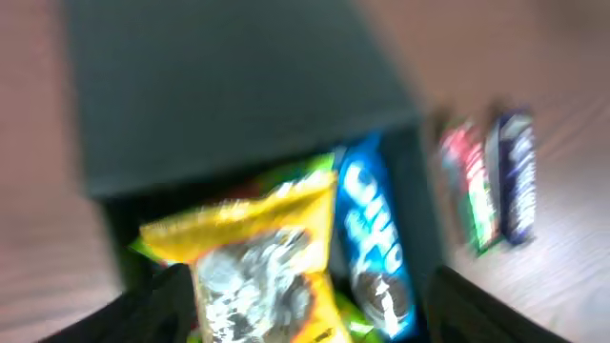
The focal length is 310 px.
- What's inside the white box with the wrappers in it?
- The box is black, not white; it holds colourful packets.
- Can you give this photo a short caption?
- Colourful snack-like packets in a dark box
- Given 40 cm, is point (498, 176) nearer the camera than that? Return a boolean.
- true
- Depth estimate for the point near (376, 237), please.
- approximately 24.0 cm
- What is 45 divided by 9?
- It's 5.
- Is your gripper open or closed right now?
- My gripper is open, with its two dark fingertips well apart.
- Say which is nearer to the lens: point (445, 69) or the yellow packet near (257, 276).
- the yellow packet near (257, 276)
